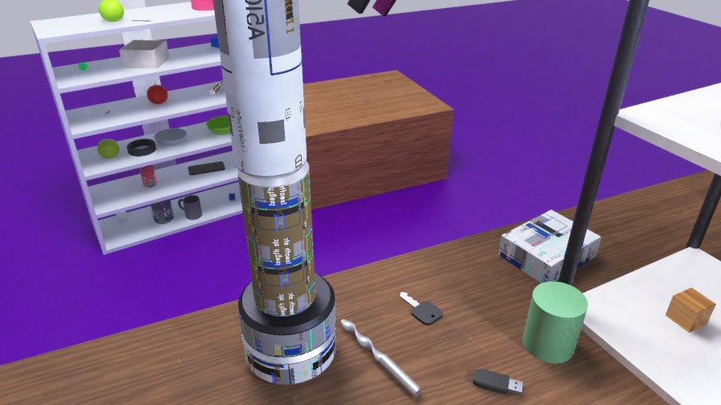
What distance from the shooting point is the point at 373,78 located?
2.785 metres

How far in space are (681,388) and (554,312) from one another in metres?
0.125

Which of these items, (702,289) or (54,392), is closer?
(54,392)

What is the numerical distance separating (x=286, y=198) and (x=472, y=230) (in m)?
1.979

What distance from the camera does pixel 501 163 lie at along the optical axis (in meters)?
2.798

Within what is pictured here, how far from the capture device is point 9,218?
237.3cm

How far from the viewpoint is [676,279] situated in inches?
24.01

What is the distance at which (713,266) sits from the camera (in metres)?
0.629

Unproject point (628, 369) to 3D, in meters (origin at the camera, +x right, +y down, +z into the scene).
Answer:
(0.245, 0.153, 0.517)

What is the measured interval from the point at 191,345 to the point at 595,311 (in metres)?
0.401

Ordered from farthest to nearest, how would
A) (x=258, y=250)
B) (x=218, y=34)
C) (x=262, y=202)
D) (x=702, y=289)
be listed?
(x=702, y=289) > (x=258, y=250) > (x=262, y=202) > (x=218, y=34)

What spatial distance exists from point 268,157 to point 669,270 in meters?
0.480

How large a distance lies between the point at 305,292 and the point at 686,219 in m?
0.533

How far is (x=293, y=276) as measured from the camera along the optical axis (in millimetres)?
448

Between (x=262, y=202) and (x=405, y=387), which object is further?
(x=405, y=387)

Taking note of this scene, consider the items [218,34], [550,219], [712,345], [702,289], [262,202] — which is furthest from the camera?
[550,219]

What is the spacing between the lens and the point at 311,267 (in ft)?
1.517

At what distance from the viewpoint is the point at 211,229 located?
7.584ft

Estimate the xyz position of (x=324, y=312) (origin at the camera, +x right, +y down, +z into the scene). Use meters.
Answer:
(-0.030, 0.094, 0.480)

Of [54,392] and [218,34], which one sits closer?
[218,34]

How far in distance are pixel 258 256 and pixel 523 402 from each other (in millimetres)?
260

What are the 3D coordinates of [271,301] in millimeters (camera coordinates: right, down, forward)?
(-73, 81, 460)

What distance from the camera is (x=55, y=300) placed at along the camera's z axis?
1.952m
